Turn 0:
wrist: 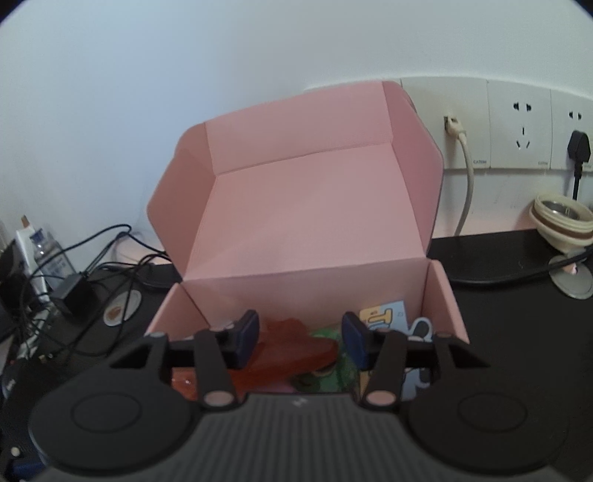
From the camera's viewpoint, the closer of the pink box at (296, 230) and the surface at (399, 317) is the surface at (399, 317).
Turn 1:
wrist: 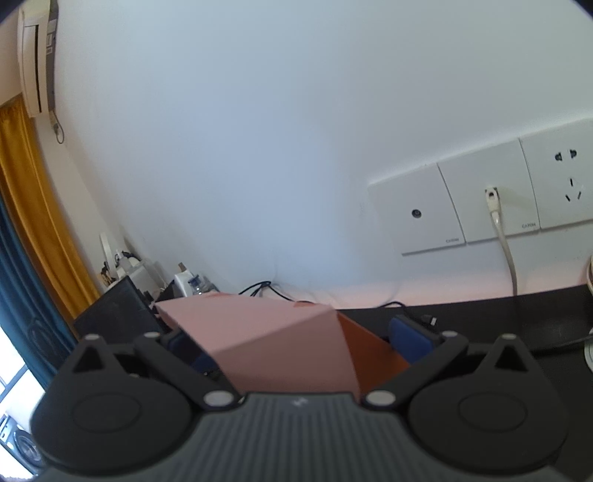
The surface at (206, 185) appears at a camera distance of 18 inches.
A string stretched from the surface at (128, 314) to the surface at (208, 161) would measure 20 inches.
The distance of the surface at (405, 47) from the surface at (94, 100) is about 34 inches.
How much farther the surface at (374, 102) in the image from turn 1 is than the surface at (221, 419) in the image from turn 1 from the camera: 7 inches.
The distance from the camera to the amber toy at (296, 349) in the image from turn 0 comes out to 6 inches.
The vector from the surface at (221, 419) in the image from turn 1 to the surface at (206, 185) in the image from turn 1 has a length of 19 inches.
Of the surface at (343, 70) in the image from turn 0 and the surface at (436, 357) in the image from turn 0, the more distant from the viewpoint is the surface at (343, 70) in the image from turn 0.
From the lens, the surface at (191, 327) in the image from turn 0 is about 7 inches away.
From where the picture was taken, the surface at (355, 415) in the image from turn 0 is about 2 inches away.
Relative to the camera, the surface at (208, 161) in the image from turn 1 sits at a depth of 17 inches.
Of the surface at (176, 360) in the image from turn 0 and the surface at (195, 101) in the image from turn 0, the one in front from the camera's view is the surface at (176, 360) in the image from turn 0.
